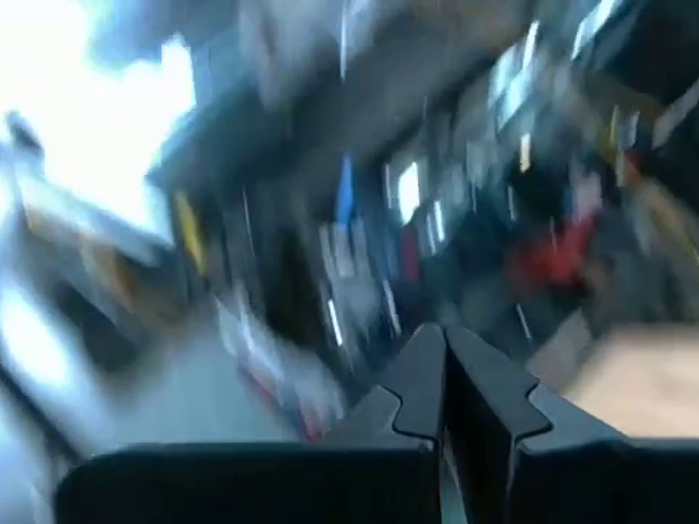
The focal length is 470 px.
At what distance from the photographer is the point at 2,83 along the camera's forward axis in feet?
7.861

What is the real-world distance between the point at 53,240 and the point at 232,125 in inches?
40.39

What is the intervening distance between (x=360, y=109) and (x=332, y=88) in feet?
0.684

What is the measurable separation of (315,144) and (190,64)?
773 millimetres

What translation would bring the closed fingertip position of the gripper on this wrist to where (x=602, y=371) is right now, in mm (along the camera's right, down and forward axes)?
(376, 156, 598)

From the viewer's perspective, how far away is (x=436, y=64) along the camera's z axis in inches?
117.15

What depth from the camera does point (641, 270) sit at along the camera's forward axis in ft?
8.742

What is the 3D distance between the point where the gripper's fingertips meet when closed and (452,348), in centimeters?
2.0

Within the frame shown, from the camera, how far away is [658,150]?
8.915 feet

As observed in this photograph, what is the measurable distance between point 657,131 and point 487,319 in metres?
1.612

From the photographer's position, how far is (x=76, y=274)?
234.8 centimetres

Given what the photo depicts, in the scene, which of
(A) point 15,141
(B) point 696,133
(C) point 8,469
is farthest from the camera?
(B) point 696,133

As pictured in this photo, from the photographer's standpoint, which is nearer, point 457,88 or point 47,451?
point 47,451

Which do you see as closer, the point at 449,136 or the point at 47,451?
the point at 47,451

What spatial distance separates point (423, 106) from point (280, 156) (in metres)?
0.950

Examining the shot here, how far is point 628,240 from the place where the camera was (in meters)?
2.703

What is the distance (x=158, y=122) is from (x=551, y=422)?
110.40 inches

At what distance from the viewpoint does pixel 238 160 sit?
265.6cm

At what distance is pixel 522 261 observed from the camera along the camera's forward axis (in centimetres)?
271.8

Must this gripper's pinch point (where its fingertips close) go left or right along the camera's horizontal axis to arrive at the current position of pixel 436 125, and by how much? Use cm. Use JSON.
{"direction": "right", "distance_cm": 52.4}

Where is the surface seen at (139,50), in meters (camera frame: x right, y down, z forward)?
(-1.084, -1.103, 2.586)

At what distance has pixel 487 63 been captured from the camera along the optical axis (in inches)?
118.67

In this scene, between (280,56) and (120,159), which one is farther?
(280,56)

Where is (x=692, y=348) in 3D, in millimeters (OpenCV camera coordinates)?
(424, 108, 537)

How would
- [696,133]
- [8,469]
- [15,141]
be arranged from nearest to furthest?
[8,469] → [15,141] → [696,133]

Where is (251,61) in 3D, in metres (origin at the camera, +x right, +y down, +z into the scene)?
(-0.543, -1.124, 2.726)

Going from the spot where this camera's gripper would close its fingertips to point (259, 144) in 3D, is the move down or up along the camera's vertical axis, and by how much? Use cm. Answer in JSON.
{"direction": "up", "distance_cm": 67.2}
